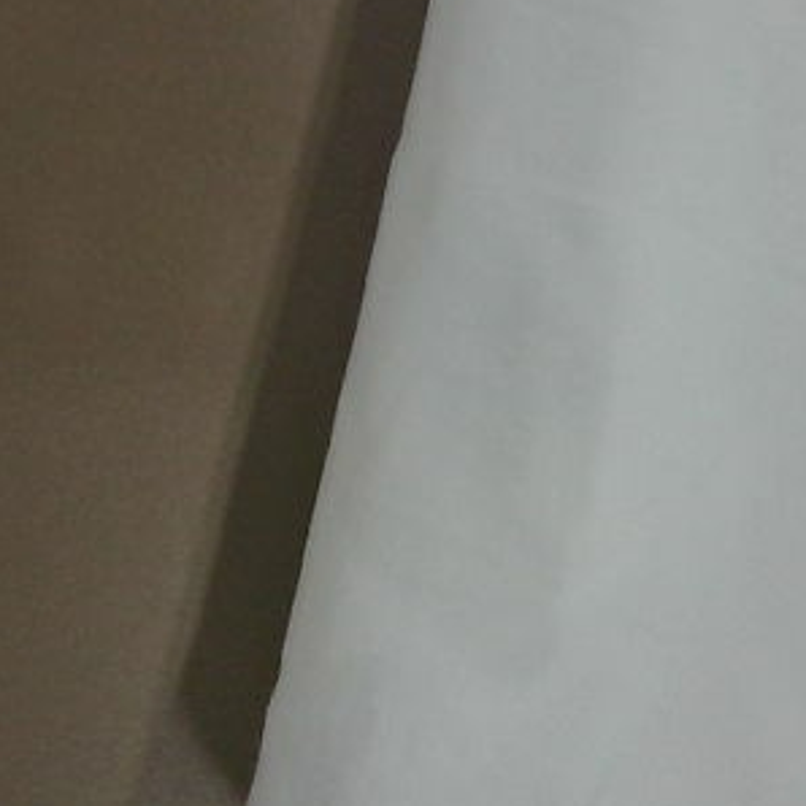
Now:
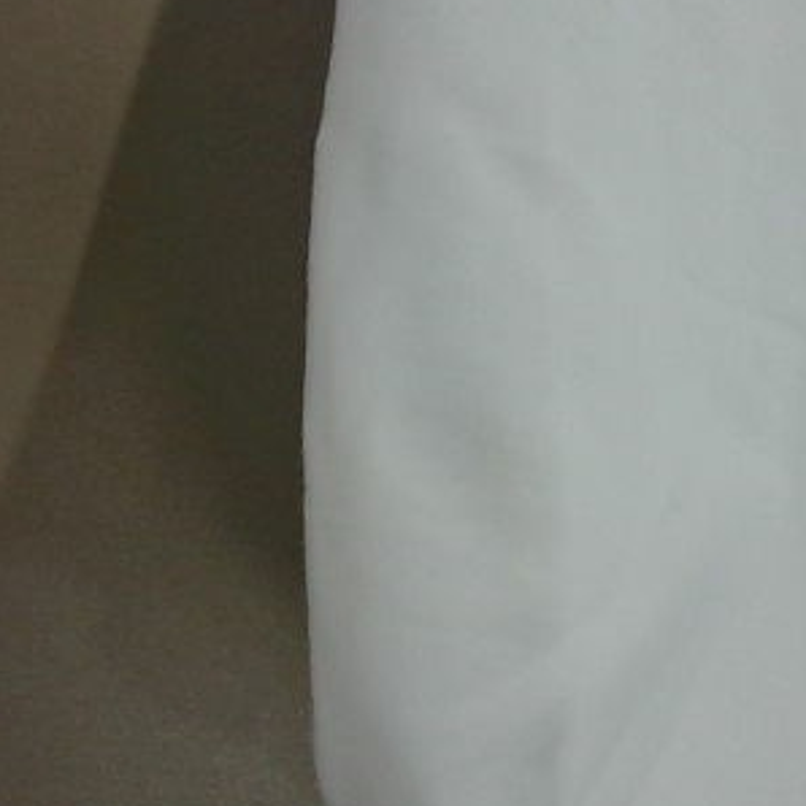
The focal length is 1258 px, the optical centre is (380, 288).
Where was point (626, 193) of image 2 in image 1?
[734, 156]
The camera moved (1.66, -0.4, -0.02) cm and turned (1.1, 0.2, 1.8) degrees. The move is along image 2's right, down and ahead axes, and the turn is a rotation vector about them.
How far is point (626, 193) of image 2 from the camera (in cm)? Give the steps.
Match in image 1: (734, 156)
Lens distortion: small
Corrected for the turn = (734, 156) rotated by (-1.1, -0.2, -1.8) degrees = (725, 170)
Shift in x = 725 - 626 = 99 px
Pixels from centre = 725 - 380 = 345 px
Depth = (focal length * move right - pixels from centre * move ahead) / shift = (1258 * 1.66 - 345 * (-0.02)) / 99 = (2088.28 - (-6.9)) / 99 = 2095.18 / 99 = 21.2 cm
